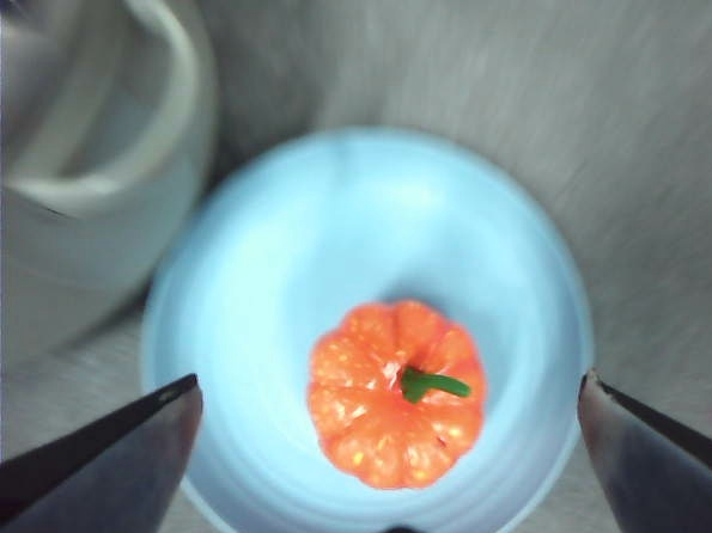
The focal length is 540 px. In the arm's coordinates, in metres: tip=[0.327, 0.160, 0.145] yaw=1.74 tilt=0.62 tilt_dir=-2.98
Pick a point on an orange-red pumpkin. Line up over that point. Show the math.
Orange-red pumpkin: at (395, 392)
Spot straight below the gripper: (388, 401)
Error right in the image ≈ 0.002 m
Error up in the image ≈ 0.003 m
Image right, in the arm's axes = (cos(yaw), sin(yaw)) = (cos(1.74), sin(1.74)) = (-0.168, 0.986)
Image up, in the arm's axes = (-sin(yaw), cos(yaw)) = (-0.986, -0.168)
Move = error right · image right + error up · image up = 0.002 · (-0.168, 0.986) + 0.003 · (-0.986, -0.168) = (-0.003, 0.001) m
New position = tip + move = (0.327, 0.160) + (-0.003, 0.001) = (0.324, 0.161) m
Length of the move = √((-0.003)² + 0.001²) = 0.003 m
Lined up before moving (within 0.02 m)? 0.003 < 0.02, so yes
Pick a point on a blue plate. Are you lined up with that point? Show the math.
Blue plate: at (265, 251)
Spot straight below the gripper: (388, 401)
Error right in the image ≈ -0.063 m
Error up in the image ≈ 0.076 m
Image right, in the arm's axes = (cos(yaw), sin(yaw)) = (cos(1.74), sin(1.74)) = (-0.168, 0.986)
Image up, in the arm's axes = (-sin(yaw), cos(yaw)) = (-0.986, -0.168)
Move = error right · image right + error up · image up = -0.063 · (-0.168, 0.986) + 0.076 · (-0.986, -0.168) = (-0.064, -0.075) m
New position = tip + move = (0.327, 0.160) + (-0.064, -0.075) = (0.263, 0.085) m
Length of the move = √((-0.064)² + (-0.075)²) = 0.099 m
Lined up (within 0.02 m)? 0.099 ≥ 0.02, so no
